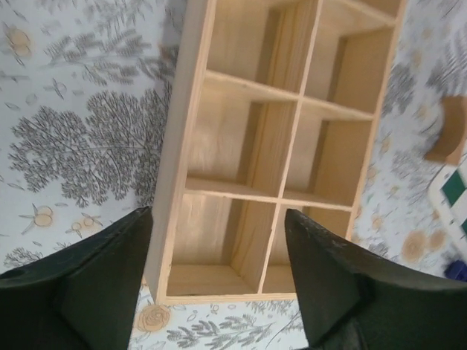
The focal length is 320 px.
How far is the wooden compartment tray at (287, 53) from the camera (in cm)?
25.6
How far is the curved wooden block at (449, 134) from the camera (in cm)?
34.3
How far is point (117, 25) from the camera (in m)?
0.22
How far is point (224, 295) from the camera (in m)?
0.23
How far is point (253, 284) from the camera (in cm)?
24.7
